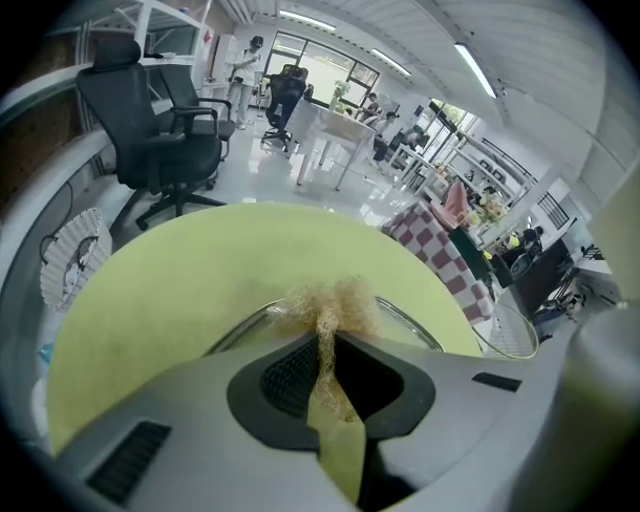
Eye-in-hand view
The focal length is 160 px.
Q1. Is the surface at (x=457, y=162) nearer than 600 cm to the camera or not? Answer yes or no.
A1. Yes

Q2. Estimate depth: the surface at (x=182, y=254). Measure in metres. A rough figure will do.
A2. The surface at (x=182, y=254) sits about 0.13 m away.

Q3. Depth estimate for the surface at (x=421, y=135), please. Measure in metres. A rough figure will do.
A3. Its depth is about 3.62 m.

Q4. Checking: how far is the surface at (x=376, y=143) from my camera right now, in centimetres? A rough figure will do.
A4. Around 296 cm.

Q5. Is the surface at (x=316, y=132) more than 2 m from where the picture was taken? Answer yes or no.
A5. No

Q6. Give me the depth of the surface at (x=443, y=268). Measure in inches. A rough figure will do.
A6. 24 in or so.

